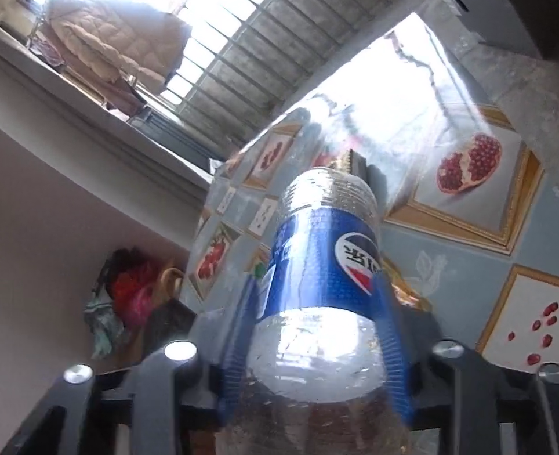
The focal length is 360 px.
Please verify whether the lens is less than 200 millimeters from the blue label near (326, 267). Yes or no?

yes

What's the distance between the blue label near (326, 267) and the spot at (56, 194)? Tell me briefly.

About 1491 millimeters, straight-line.

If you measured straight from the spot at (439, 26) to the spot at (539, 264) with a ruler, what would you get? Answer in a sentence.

They're about 1482 millimeters apart.

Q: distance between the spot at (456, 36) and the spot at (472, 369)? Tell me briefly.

Roughly 1437 millimeters.

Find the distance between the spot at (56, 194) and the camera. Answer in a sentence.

It's roughly 1265 millimeters from the lens.

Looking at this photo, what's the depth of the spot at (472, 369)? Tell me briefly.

Close to 68 millimeters.

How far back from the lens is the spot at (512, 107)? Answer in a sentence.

I'd say 768 millimeters.

